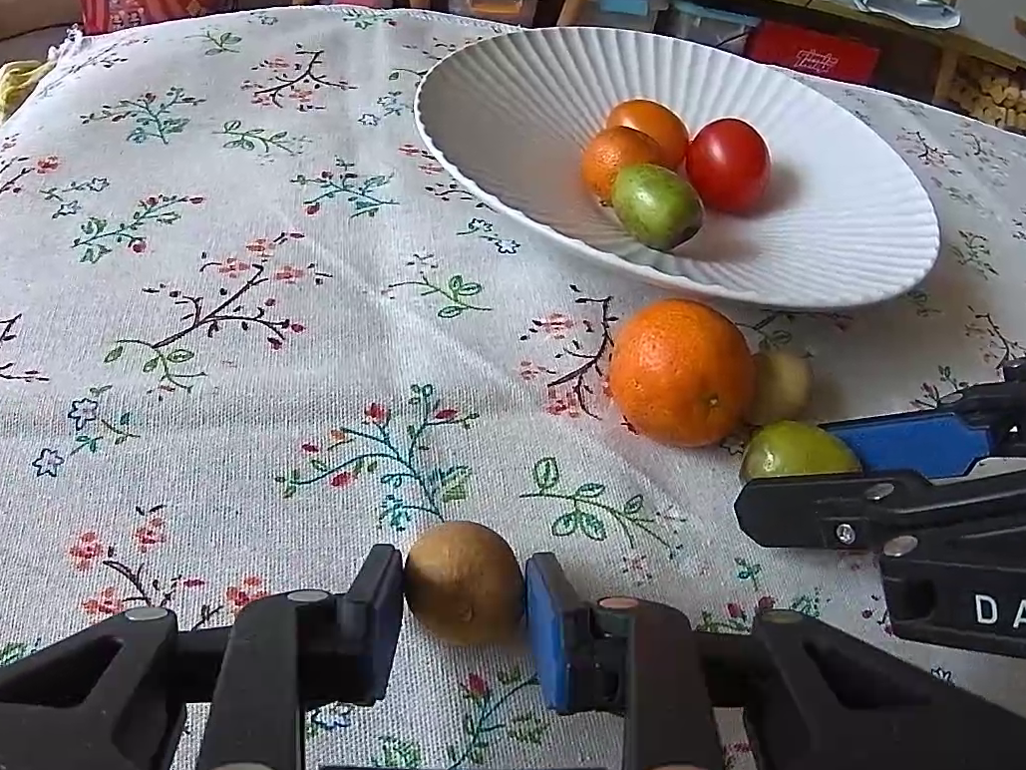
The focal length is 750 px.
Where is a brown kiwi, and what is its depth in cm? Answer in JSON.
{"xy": [466, 581], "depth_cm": 14.5}
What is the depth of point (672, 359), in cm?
19.1
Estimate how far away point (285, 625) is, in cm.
9.5
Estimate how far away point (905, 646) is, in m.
0.169
